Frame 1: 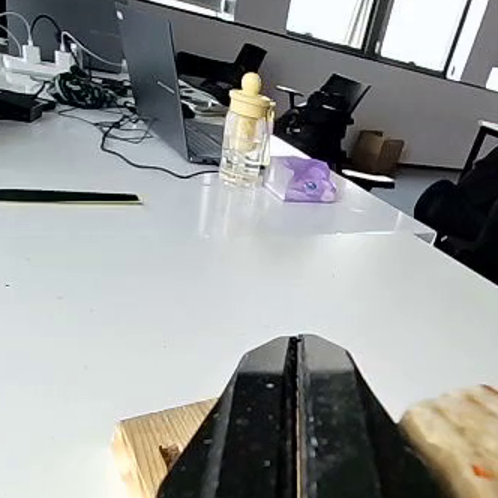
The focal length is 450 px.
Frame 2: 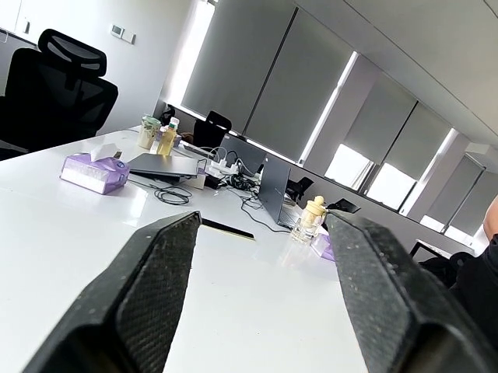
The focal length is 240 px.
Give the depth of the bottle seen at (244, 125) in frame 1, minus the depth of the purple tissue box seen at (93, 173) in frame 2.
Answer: 27.5 cm.
